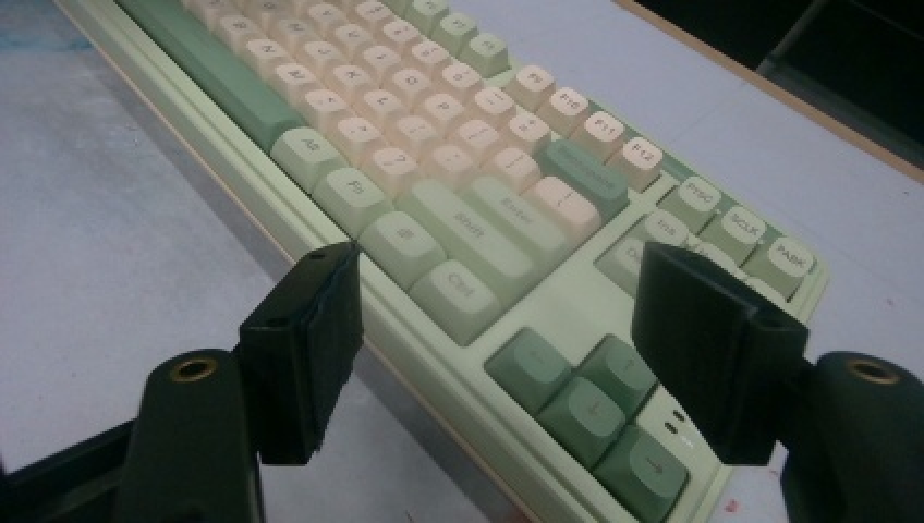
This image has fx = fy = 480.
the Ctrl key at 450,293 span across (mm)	22
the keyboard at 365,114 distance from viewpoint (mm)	177
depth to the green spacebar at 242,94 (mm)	165
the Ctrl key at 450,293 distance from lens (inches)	5.3
